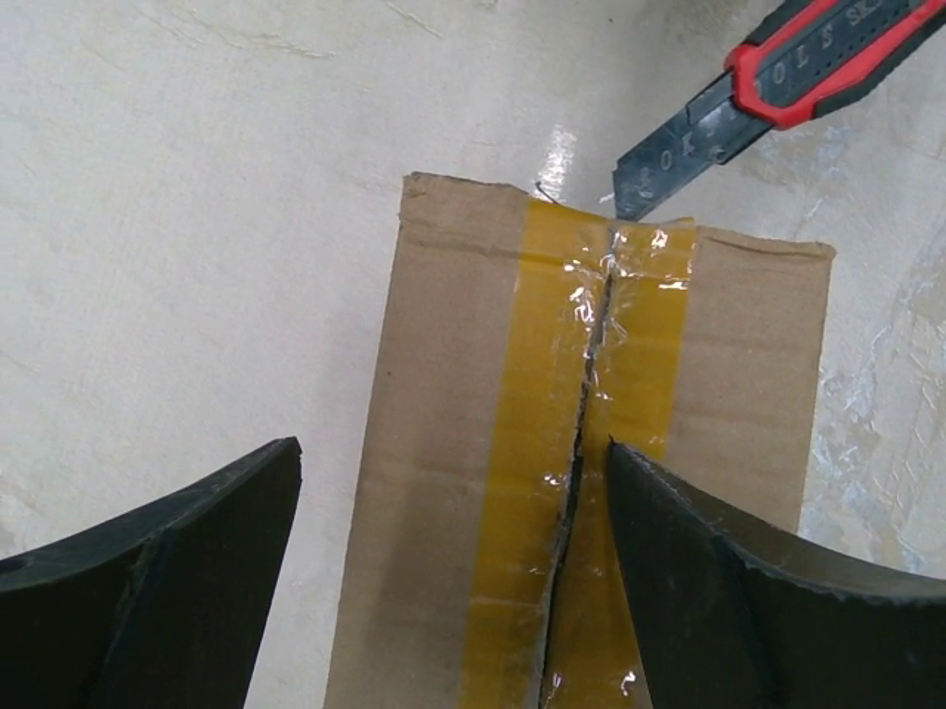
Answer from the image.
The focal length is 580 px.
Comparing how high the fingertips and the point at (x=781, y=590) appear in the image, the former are higher.
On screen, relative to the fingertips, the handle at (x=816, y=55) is higher.
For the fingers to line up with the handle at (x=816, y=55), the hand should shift 96 mm to the right.
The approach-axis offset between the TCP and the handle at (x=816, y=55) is 77 mm.
